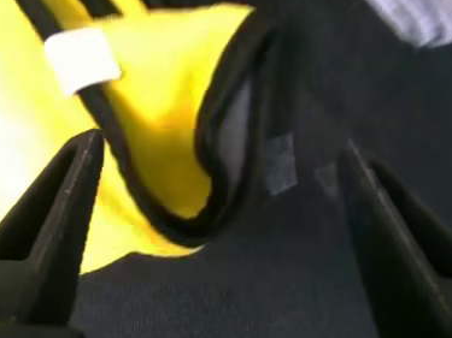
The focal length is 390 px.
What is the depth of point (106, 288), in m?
0.219
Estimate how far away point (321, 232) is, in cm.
20.7
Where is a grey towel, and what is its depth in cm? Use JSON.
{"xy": [434, 6], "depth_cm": 16.4}
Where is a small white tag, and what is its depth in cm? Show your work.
Pixel: (77, 51)
Edges: (53, 68), (109, 48)
Size in the image = √((109 − 53)² + (68 − 48)²) = 59 px
Physical size ≈ 2.4 cm
Distance from the camera = focal length × physical size ÷ size in the image = 390 × 2.4 ÷ 59 = 15.9 cm
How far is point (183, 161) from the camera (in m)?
0.162
